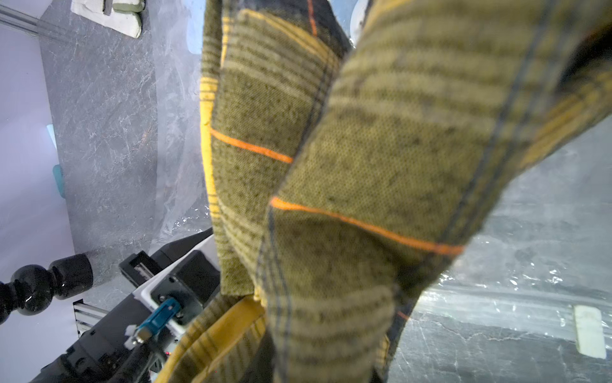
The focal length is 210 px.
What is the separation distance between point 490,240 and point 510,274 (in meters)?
0.029

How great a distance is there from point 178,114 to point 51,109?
48.6 centimetres

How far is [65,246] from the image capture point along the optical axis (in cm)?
59.9

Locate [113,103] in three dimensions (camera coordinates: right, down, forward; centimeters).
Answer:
(-36.2, -14.8, 40.4)

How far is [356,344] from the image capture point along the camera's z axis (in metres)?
0.054

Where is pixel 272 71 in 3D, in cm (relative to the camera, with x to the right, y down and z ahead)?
(-0.9, -3.1, 6.2)

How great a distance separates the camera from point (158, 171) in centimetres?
36.3

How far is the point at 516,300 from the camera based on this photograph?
0.177 metres

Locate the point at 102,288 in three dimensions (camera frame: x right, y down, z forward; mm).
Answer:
(-479, 220, 504)

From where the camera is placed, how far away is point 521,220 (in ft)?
0.564

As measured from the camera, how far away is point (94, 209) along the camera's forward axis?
0.482 metres

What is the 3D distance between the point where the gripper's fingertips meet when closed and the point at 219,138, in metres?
0.078

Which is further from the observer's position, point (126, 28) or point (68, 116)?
point (68, 116)

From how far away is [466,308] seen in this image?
7.58 inches

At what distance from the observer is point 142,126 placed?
14.64 inches

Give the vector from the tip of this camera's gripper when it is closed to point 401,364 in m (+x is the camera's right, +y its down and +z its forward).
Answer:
(0.094, 0.118, 0.127)

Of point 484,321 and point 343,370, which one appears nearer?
point 343,370

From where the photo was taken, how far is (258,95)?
2.49 inches

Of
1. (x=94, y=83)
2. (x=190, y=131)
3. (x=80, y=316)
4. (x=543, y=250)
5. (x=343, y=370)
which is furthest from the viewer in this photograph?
(x=80, y=316)

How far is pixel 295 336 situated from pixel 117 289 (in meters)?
0.610

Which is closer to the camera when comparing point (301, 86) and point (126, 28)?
point (301, 86)

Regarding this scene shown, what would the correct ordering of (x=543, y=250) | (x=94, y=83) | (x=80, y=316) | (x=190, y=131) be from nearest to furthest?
1. (x=543, y=250)
2. (x=190, y=131)
3. (x=94, y=83)
4. (x=80, y=316)

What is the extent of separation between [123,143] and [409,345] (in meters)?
0.535

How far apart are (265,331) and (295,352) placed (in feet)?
0.042

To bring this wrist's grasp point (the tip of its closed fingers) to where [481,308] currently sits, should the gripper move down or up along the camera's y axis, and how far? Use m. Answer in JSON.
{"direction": "down", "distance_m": 0.047}

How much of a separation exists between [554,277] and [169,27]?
51.3cm

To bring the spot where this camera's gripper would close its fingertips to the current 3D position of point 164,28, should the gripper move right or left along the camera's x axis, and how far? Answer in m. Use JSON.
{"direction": "left", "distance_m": 0.219}
